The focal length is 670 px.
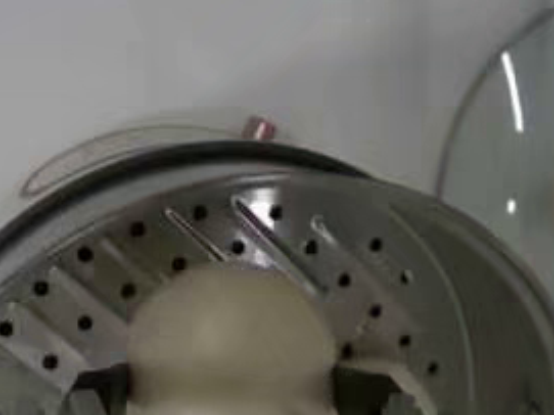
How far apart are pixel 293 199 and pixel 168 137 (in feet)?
0.479

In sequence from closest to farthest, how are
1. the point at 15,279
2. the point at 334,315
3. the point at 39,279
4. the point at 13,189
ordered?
1. the point at 15,279
2. the point at 39,279
3. the point at 334,315
4. the point at 13,189

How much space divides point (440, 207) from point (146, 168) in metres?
0.112

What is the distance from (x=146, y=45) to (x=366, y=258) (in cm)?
19.4

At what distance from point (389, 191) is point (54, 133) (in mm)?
236

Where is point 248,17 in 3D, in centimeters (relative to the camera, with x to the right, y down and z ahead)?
(-1.9, -12.0, 42.8)

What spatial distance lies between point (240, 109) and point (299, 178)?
20.5 centimetres

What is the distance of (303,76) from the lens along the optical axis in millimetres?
448

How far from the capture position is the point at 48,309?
10.73 inches

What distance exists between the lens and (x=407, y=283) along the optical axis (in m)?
0.334

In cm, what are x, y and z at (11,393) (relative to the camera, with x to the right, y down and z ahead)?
(-11.4, 8.0, 27.4)

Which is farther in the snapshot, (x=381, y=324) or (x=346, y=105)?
(x=346, y=105)

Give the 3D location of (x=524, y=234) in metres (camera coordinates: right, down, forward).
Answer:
(0.187, 0.021, 0.536)

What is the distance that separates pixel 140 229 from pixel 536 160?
352 mm

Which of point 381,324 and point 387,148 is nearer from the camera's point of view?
point 381,324

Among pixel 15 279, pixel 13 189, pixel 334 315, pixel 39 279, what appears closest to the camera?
pixel 15 279

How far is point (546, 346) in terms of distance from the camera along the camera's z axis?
0.292 metres

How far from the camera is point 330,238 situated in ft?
1.031

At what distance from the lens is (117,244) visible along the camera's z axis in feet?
0.909

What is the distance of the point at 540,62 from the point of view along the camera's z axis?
1.669 feet

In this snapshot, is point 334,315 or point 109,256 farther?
point 334,315

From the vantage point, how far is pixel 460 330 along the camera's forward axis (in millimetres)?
348

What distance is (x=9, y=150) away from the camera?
39.1 centimetres
